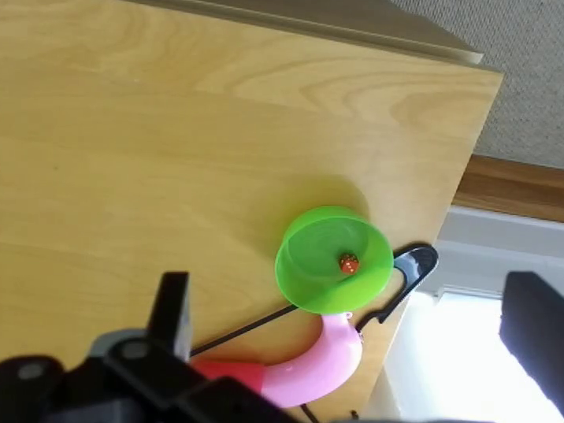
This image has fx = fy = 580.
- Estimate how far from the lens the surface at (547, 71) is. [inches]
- 55.4 in
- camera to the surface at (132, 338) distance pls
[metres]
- 0.114 m
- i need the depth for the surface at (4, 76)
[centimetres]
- 51.6 cm
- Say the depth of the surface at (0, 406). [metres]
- 0.092 m
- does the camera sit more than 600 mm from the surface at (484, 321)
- Yes
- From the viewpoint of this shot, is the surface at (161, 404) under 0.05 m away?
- No
